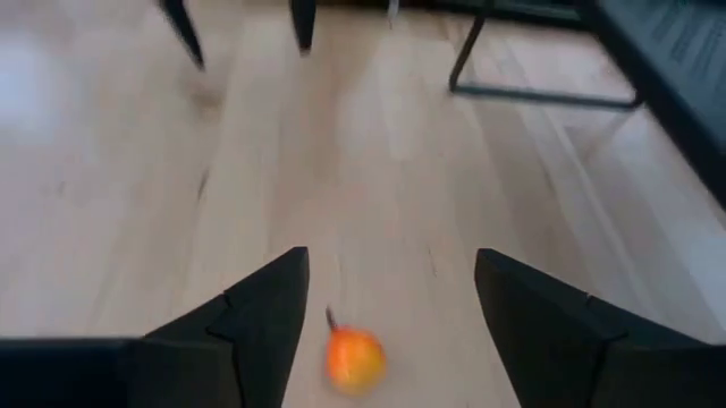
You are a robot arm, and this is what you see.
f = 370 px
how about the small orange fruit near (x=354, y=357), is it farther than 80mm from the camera Yes.
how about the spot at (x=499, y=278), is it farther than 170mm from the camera No.
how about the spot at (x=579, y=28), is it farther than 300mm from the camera Yes.
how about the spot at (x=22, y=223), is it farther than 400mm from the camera No.
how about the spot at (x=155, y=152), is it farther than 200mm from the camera Yes.
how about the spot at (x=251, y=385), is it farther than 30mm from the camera Yes.
